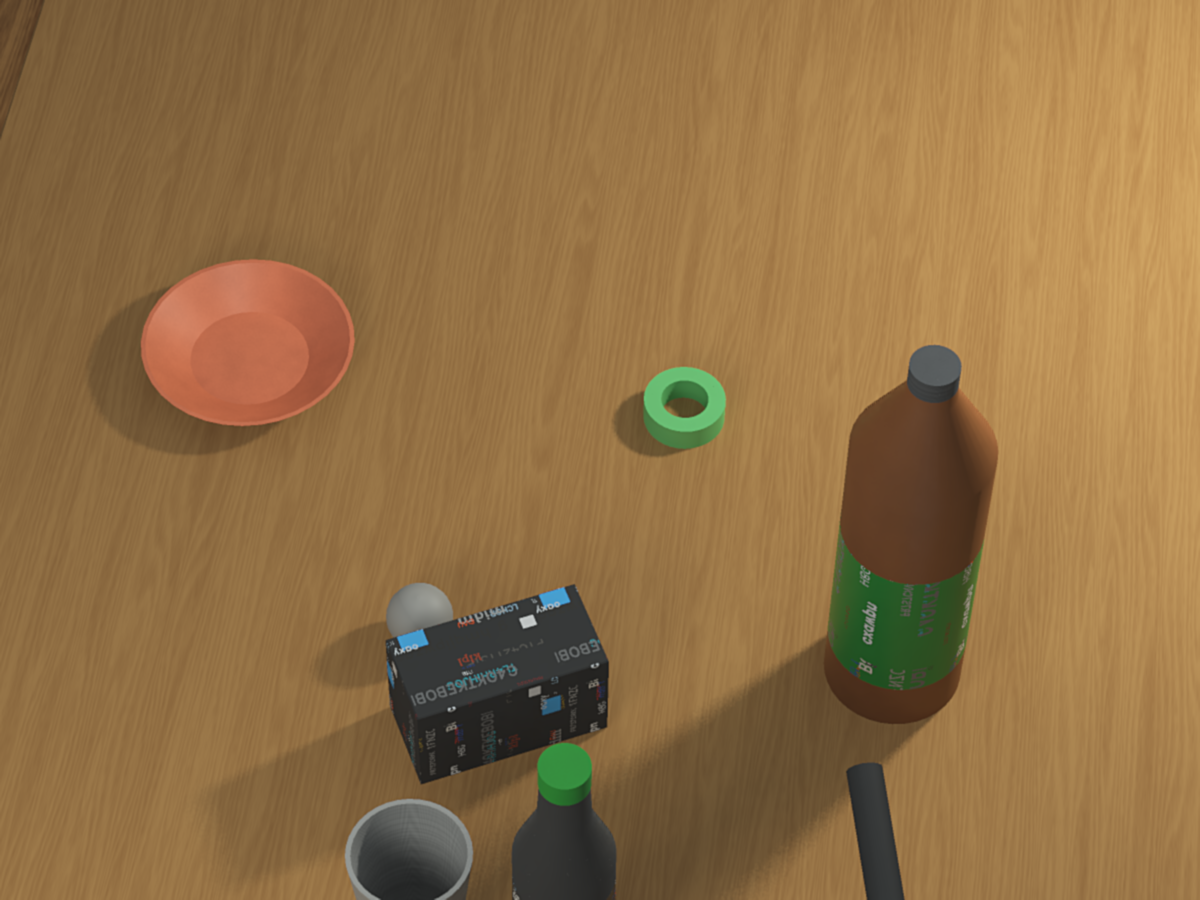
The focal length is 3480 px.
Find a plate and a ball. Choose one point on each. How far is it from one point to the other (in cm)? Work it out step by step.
Plate: at (247, 342), depth ≈ 237.7 cm
Ball: at (417, 609), depth ≈ 220.1 cm
Gap across the image ≈ 21.5 cm
Depth gap = 237.7 - 220.1 = 17.6 cm
Total distance = sqrt(gap across the image^2 + depth gap^2) = sqrt(21.5^2 + 17.6^2) = 27.8 cm
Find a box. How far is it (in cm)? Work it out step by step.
Pixel: (498, 683)
Opposite edges: (393, 715), (603, 650)
Size in the image = sqrt((603 - 393)^2 + (715 - 650)^2) = 220 px
Actual size ≈ 13.9 cm
Distance from the camera = focal length * actual size / size in the image = 3480 * 13.9 / 220 = 219.9 cm
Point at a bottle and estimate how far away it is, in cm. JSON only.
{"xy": [564, 835], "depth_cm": 193.9}
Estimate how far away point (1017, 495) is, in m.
2.31
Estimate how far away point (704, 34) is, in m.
2.56
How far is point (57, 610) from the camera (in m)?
2.25
